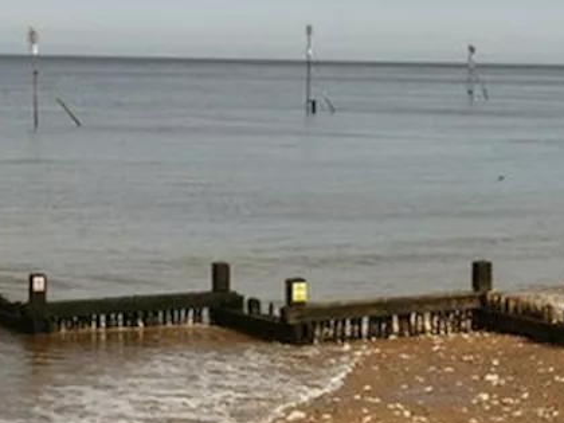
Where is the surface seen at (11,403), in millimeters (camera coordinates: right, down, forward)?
(-3909, 2775, 23775)

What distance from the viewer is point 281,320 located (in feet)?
93.8

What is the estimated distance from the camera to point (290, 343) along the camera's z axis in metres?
28.4

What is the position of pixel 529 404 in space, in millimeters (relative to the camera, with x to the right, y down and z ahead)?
(3316, 2590, 22087)

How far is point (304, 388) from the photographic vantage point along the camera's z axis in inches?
960

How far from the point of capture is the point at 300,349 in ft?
91.4

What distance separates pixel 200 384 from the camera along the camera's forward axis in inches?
981

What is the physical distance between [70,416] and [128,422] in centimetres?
97

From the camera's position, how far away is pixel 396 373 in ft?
82.2

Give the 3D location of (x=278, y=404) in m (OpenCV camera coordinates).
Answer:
(-0.05, 2.72, 23.18)

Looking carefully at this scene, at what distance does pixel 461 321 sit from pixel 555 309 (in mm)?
1815

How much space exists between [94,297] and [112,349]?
7.96 m

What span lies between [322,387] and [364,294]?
38.6ft

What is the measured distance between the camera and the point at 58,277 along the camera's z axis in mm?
39439

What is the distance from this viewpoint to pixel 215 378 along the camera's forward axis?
83.6 feet

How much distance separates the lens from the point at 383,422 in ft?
69.6
